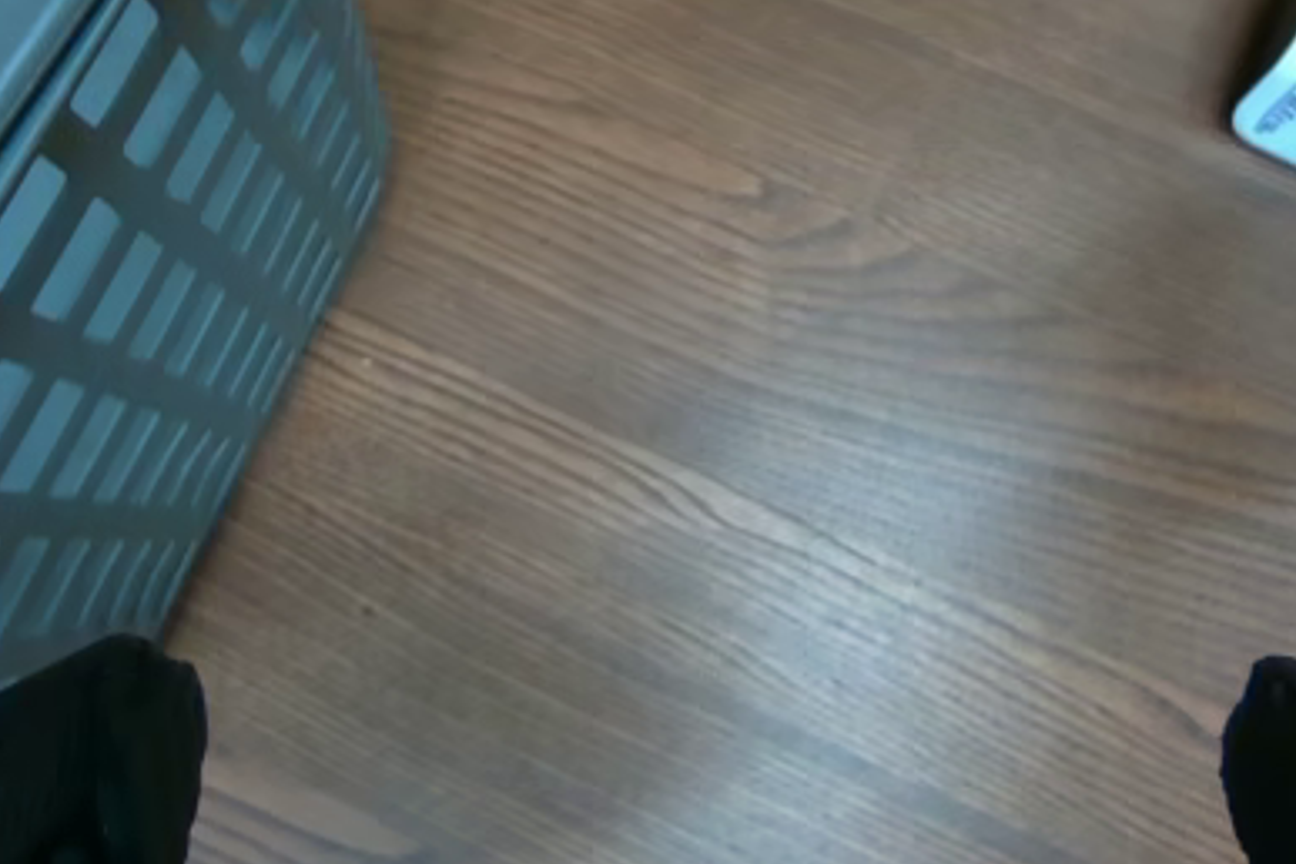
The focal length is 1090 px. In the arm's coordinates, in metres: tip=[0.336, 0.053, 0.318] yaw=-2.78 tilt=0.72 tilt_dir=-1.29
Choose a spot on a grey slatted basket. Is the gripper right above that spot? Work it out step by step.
Grey slatted basket: pixel (11, 132)
Spot straight below the gripper: (641, 634)
Offset right in the image ≈ -0.100 m
Offset up in the image ≈ 0.077 m
Image right, in the arm's axes = (cos(yaw), sin(yaw)) = (cos(-2.78), sin(-2.78)) = (-0.935, -0.354)
Image up, in the arm's axes = (-sin(yaw), cos(yaw)) = (0.354, -0.935)
Move = offset right · image right + offset up · image up = -0.100 · (-0.935, -0.354) + 0.077 · (0.354, -0.935) = (0.121, -0.037) m
New position = tip + move = (0.336, 0.053) + (0.121, -0.037) = (0.457, 0.016) m
Length of the move = √(0.121² + (-0.037)²) = 0.127 m
Lined up (within 0.02 m)? 0.127 ≥ 0.02, so no
